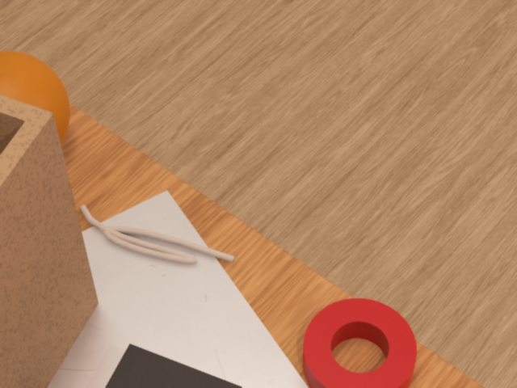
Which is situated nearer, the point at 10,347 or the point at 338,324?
the point at 10,347

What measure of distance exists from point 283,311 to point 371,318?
5.5cm

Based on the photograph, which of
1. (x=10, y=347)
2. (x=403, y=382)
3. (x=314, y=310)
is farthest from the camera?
(x=314, y=310)

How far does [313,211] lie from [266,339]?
1.130 m

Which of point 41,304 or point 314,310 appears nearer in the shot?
point 41,304

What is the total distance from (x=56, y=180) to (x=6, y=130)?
0.036m

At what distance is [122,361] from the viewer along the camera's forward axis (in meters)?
0.576

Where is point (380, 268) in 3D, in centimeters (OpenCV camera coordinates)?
(18.4, 11.2, 170.9)

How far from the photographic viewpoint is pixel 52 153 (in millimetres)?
540

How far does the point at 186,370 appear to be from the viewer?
1.878 ft

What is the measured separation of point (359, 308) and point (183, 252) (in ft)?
0.371

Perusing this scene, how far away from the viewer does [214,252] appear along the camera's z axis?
0.678 meters

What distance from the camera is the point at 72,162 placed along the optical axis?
72.7cm

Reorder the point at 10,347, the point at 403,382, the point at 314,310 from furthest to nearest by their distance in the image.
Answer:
the point at 314,310
the point at 403,382
the point at 10,347

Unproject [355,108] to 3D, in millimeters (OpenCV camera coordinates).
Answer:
(163, -142, 1898)

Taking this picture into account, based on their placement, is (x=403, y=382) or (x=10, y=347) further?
(x=403, y=382)

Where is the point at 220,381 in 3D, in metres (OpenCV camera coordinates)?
(-0.019, 0.094, 0.569)

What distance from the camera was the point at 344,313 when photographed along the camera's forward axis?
63.6cm

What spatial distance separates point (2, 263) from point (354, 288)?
119.5 cm

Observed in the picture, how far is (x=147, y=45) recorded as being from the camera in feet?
6.528

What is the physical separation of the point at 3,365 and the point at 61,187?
0.094m

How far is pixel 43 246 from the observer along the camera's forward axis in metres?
0.564

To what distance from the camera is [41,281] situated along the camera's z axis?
0.576 metres
